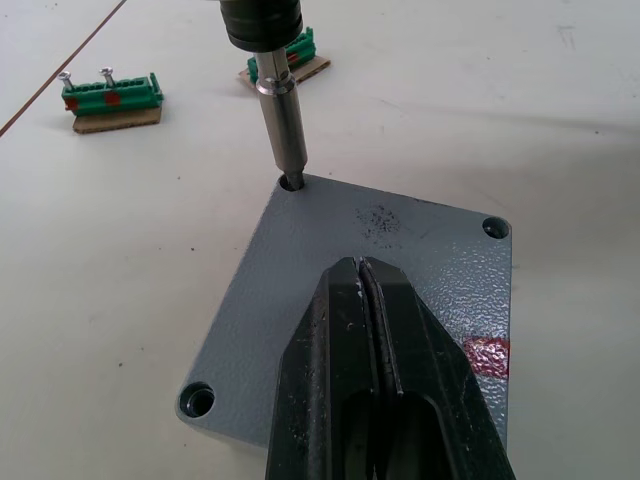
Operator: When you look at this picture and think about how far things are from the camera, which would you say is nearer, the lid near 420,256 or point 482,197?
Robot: lid near 420,256
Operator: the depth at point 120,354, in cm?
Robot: 15.2
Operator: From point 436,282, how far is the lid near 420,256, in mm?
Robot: 9
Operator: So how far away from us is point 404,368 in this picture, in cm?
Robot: 6.0
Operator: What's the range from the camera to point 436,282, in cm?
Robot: 10.6
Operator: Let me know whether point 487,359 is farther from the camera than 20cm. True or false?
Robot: false
